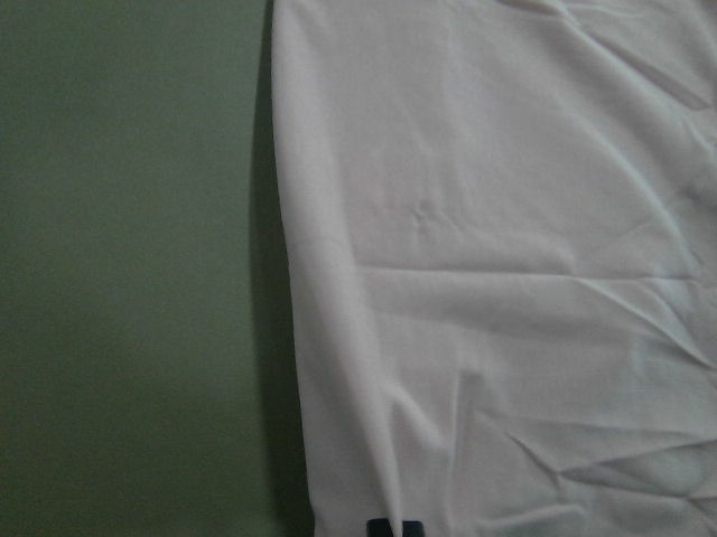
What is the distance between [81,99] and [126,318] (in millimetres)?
75

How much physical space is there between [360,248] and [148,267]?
72mm

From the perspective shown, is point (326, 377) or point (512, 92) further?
point (512, 92)

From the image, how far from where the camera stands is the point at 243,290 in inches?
6.98

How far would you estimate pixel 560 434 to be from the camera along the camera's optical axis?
198 mm

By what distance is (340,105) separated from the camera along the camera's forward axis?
197 mm

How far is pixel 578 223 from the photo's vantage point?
216 millimetres

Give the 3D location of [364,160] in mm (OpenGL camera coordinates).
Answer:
(2, 42, -196)

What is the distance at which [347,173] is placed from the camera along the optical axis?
19.3 centimetres

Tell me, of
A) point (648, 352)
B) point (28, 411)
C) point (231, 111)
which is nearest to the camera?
point (28, 411)

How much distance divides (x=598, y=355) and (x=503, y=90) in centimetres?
11.5

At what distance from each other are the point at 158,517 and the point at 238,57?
6.20 inches

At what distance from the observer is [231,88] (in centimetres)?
18.7

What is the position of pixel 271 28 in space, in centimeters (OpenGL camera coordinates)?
(-3.3, 9.1, -19.5)

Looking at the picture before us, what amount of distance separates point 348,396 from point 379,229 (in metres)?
0.062

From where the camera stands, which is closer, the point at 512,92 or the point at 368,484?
the point at 368,484

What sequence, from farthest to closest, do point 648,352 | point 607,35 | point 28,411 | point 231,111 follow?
point 607,35
point 648,352
point 231,111
point 28,411

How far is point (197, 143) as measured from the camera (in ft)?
0.594

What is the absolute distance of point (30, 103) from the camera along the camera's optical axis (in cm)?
16.8

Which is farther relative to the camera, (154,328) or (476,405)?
(476,405)

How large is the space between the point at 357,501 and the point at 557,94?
0.182m

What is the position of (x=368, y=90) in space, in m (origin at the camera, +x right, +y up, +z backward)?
(0.003, 0.070, -0.200)

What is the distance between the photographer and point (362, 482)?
160 millimetres
